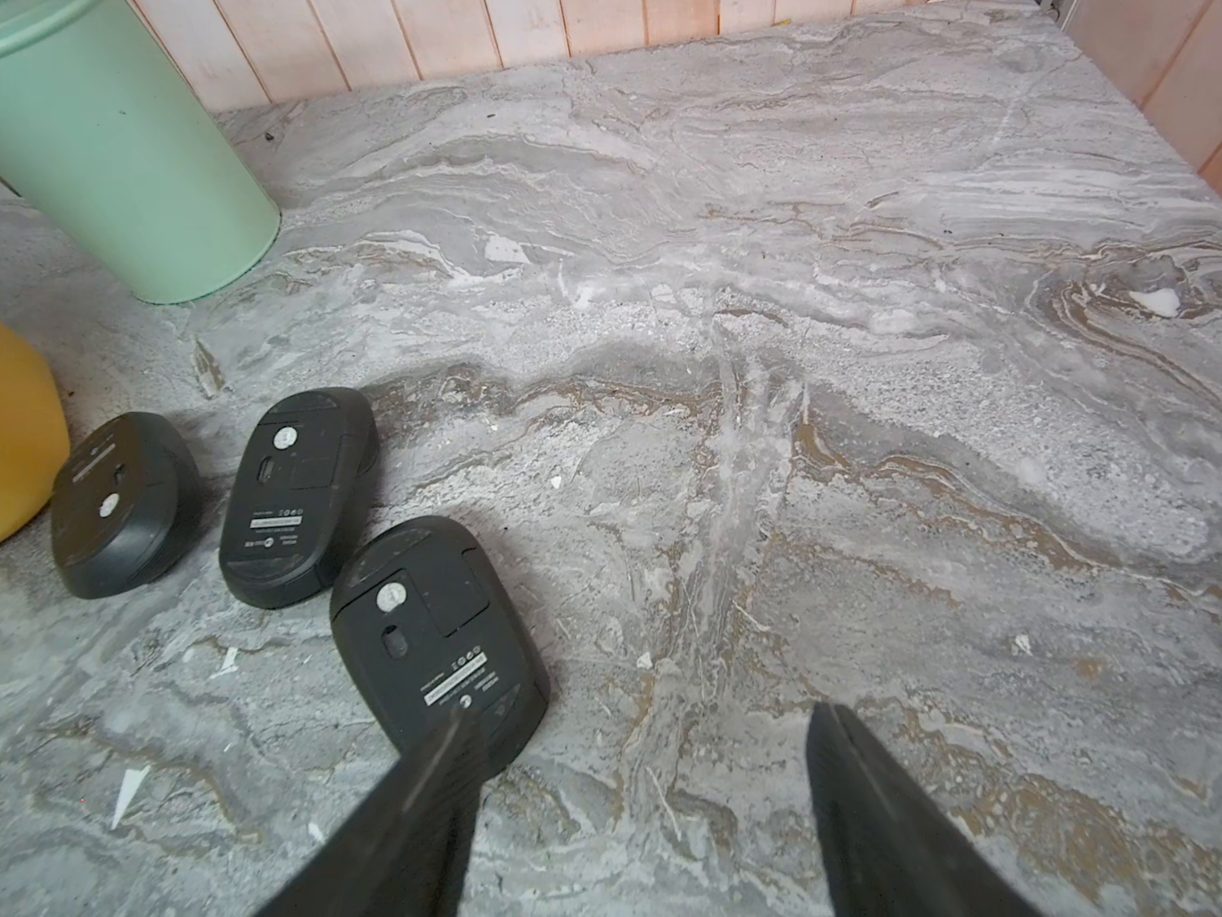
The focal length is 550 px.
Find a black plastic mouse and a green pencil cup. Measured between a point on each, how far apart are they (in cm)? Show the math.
Black plastic mouse: pixel (303, 487), depth ≈ 24.2 cm
Green pencil cup: pixel (37, 70), depth ≈ 25.9 cm
Offset in the image plane ≈ 23.0 cm
Depth offset = 25.9 - 24.2 = 1.7 cm
Distance = √(offset in the image plane² + depth offset²) = √(23.0² + 1.7²) = 23.1 cm
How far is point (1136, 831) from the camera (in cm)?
17.7
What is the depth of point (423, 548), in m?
0.220
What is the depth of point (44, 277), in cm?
39.1
